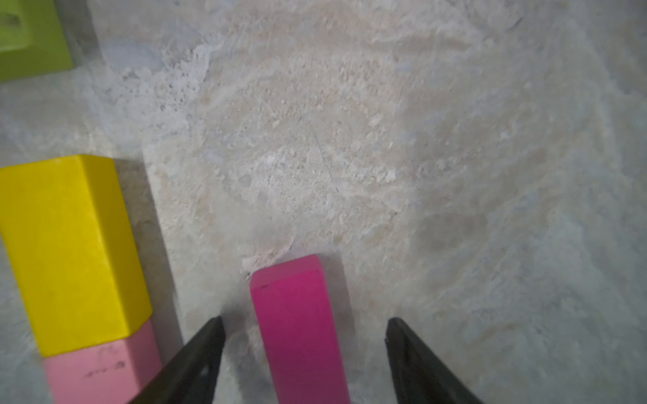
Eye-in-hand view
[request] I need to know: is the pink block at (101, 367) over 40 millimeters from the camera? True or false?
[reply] true
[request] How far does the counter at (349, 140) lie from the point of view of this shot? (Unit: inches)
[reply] The counter at (349, 140) sits about 4.1 inches away.
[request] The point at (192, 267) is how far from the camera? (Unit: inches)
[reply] It's roughly 3.8 inches from the lens.
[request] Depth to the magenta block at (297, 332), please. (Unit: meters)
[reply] Its depth is about 0.088 meters.
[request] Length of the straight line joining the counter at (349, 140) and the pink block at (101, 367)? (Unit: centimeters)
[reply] That's roughly 12.5 centimeters.
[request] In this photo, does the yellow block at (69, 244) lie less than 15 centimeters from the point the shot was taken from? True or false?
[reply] true
